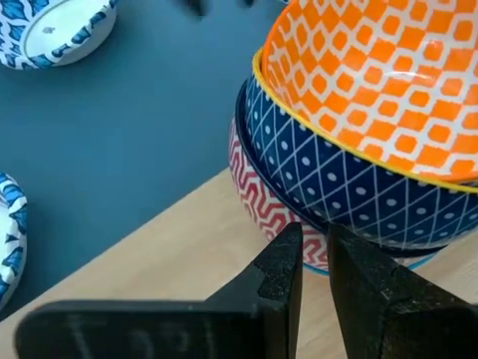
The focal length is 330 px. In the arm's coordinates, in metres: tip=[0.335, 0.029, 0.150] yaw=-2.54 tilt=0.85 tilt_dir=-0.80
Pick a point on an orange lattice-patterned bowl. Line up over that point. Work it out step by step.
Orange lattice-patterned bowl: pixel (446, 86)
Where the gripper would land: (339, 297)
Error right in the image ≈ 0.065 m
Error up in the image ≈ 0.082 m
Image right, in the arm's axes = (cos(yaw), sin(yaw)) = (cos(-2.54), sin(-2.54)) = (-0.824, -0.566)
Image up, in the arm's axes = (-sin(yaw), cos(yaw)) = (0.566, -0.824)
Move = error right * image right + error up * image up = 0.065 * (-0.824, -0.566) + 0.082 * (0.566, -0.824) = (-0.007, -0.104) m
New position = tip + move = (0.335, 0.029) + (-0.007, -0.104) = (0.328, -0.075) m
Length of the move = sqrt((-0.007)^2 + (-0.104)^2) = 0.104 m
Lined up before moving (within 0.02 m)? 0.104 >= 0.02, so no
